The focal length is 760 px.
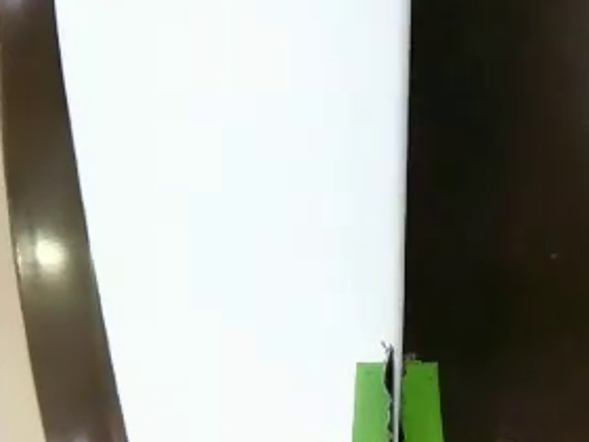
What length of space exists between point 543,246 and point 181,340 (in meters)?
0.126

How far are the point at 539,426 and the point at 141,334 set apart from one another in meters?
0.145

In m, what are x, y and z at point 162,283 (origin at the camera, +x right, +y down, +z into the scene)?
(-0.042, 0.020, 0.238)

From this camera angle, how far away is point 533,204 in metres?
0.158

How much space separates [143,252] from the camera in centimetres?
24.2

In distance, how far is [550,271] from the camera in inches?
6.29

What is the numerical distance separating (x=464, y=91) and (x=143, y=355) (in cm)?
15.8

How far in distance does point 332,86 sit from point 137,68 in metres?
0.072

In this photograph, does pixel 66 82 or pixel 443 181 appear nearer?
pixel 443 181

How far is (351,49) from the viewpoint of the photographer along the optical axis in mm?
162

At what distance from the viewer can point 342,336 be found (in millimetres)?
188

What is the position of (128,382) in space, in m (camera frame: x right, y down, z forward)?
(-0.064, 0.061, 0.282)

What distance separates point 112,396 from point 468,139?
20.1cm

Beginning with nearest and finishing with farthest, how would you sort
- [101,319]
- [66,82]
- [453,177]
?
[453,177] → [66,82] → [101,319]

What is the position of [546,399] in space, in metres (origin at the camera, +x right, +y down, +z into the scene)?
(0.059, 0.043, 0.169)

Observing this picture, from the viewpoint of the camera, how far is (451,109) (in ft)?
0.537

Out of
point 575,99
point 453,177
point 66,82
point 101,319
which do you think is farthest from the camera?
point 101,319

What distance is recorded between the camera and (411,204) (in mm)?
176

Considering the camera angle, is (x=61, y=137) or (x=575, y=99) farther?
(x=61, y=137)

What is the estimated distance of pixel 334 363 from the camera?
0.192 meters

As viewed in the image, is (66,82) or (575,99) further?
(66,82)

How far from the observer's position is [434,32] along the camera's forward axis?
0.159 meters

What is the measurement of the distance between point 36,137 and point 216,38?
106mm
